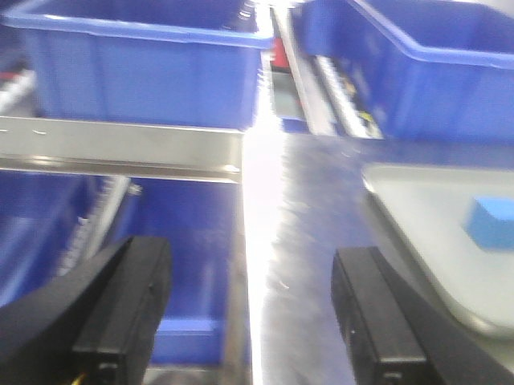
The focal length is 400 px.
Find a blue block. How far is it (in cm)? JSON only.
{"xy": [490, 226], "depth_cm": 34.5}
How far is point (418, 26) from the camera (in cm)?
96.7
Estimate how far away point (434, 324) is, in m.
0.083
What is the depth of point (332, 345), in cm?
26.2
